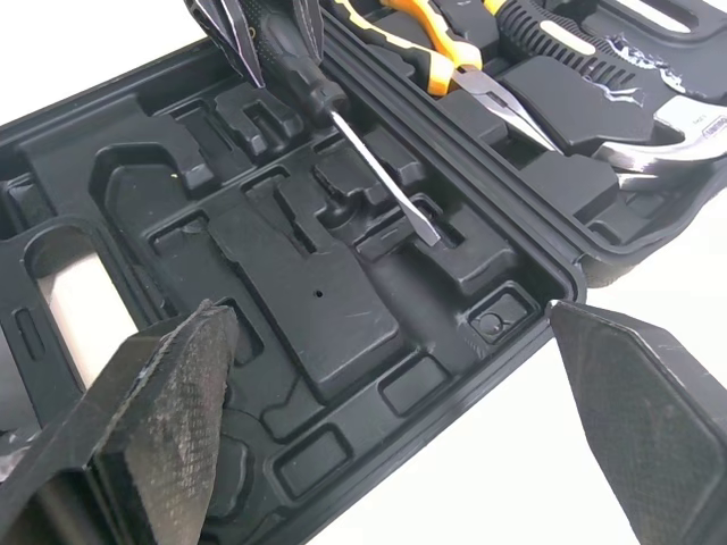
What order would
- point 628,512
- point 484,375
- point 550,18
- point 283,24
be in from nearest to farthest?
point 628,512
point 484,375
point 283,24
point 550,18

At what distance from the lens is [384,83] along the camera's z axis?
22.5cm

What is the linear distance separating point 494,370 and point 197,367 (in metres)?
0.112

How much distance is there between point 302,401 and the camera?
16.6 cm

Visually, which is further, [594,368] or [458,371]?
[458,371]

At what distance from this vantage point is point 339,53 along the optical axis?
0.775 ft

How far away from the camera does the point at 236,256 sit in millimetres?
185

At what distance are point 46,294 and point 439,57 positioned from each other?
0.217 metres

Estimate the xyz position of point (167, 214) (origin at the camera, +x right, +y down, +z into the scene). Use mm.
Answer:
(-92, -29, 208)

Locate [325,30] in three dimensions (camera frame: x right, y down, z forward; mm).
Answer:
(-21, -135, 244)

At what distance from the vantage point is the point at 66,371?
0.506 feet

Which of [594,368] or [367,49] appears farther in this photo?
[367,49]

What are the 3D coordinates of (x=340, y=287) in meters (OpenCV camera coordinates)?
(-0.010, 0.005, 0.179)

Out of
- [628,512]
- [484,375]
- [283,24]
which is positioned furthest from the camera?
[283,24]

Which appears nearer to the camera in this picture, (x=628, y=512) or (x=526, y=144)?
(x=628, y=512)

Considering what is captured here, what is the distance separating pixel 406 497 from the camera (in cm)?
15.9

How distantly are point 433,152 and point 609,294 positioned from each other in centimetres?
10.1

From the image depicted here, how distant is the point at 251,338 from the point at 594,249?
0.142 m

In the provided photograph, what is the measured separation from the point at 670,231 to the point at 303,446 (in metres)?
0.165

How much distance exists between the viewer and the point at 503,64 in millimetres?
256

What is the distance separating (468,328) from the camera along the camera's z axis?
18.2 centimetres

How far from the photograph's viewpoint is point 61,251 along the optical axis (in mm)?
191
